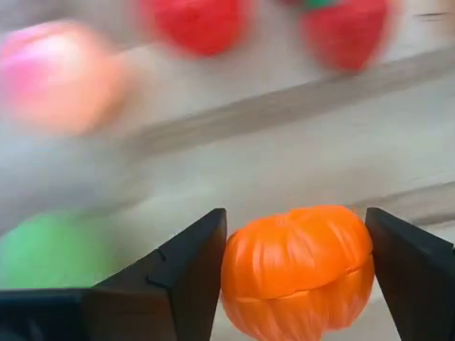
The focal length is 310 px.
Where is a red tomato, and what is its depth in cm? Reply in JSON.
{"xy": [201, 25], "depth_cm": 14.3}
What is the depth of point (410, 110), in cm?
17.2
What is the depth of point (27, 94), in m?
0.146
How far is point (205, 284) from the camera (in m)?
0.075
